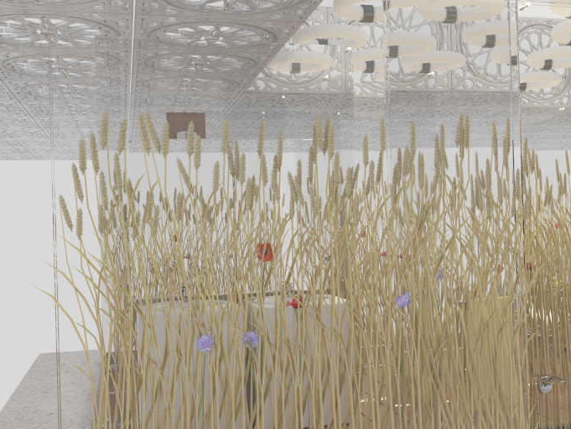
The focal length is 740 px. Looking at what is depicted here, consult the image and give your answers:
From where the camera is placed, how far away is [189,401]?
8.77 feet

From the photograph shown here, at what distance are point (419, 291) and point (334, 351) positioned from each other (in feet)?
1.34

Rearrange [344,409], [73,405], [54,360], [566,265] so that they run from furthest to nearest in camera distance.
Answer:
[54,360], [566,265], [344,409], [73,405]

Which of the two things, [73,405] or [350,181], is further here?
[350,181]

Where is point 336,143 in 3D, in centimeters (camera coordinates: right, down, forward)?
(19, -27, 281)

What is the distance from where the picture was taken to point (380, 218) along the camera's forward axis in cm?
284

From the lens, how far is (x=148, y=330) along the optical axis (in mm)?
2651

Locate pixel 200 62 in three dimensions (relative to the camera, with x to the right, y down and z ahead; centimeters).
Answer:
(-30, -55, 271)

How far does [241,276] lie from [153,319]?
1.13 ft

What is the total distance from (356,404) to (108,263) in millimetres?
1056

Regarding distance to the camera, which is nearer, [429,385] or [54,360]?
[429,385]

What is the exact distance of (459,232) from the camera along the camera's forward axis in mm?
2907

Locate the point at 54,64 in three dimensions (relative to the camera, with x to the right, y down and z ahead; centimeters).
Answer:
(-79, -51, 260)

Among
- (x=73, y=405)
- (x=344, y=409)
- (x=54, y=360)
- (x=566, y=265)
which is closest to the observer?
(x=73, y=405)

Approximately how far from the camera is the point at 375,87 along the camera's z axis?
2.84 m

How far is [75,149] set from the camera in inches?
103

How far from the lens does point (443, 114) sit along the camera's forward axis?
2902mm

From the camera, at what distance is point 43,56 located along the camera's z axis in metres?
6.47

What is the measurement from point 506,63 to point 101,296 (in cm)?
180

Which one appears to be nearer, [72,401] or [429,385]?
[72,401]

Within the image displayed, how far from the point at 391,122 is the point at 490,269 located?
0.71 metres

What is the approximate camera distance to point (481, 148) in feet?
9.63

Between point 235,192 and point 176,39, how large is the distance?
58cm
